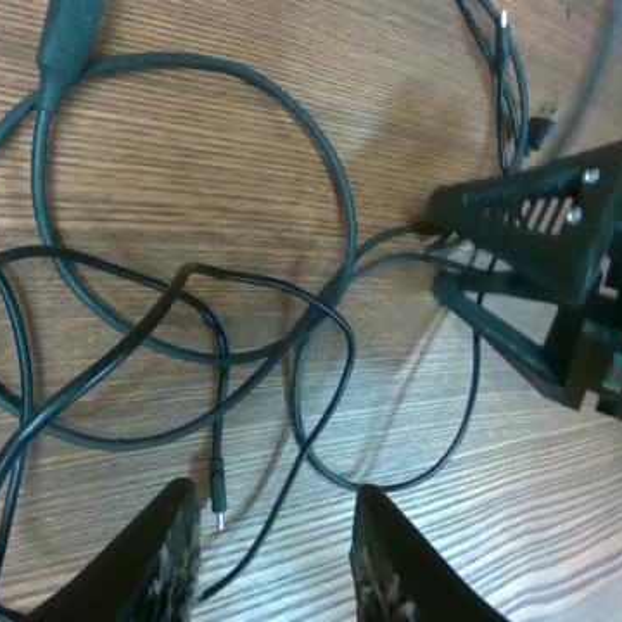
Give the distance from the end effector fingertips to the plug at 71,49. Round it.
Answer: About 6 in.
